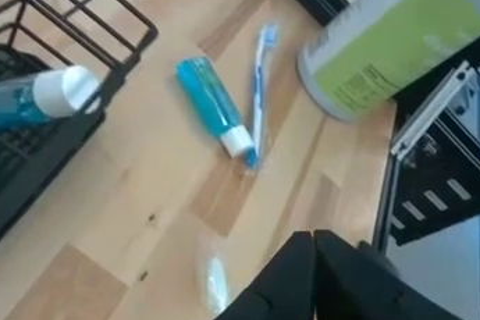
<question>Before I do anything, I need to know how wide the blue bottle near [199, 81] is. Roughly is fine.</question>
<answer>3 cm</answer>
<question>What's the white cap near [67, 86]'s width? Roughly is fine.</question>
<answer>2 cm</answer>
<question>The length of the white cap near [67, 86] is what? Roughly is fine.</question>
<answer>3 cm</answer>
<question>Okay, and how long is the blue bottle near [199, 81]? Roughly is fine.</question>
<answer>9 cm</answer>
